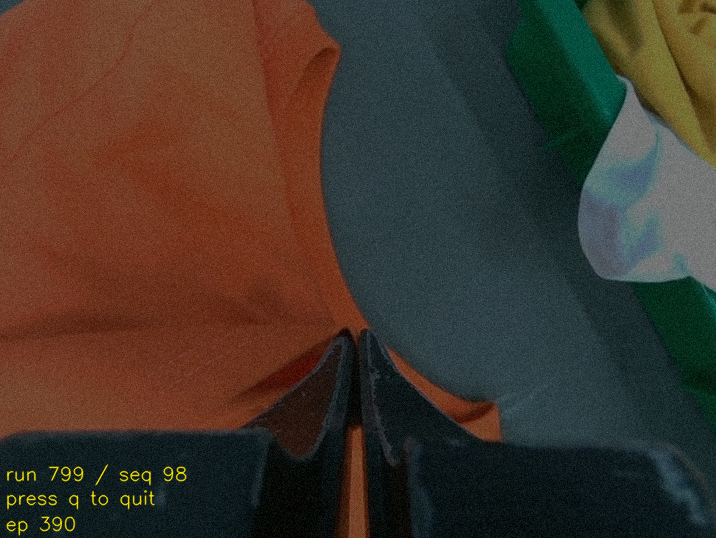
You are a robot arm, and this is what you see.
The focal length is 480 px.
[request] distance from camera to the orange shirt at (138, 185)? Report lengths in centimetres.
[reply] Approximately 19.0 cm
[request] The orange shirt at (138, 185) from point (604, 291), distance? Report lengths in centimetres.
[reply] Approximately 20.9 cm
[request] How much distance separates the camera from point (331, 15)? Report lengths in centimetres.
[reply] Approximately 21.1 cm
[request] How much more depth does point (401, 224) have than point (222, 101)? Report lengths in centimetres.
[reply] Approximately 3.1 cm
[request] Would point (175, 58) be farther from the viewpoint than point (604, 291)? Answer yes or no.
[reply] No
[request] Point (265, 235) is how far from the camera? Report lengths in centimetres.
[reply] Approximately 19.0 cm
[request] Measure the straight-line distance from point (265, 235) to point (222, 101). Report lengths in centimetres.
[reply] Approximately 5.3 cm
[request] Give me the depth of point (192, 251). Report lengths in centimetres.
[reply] Approximately 19.1 cm
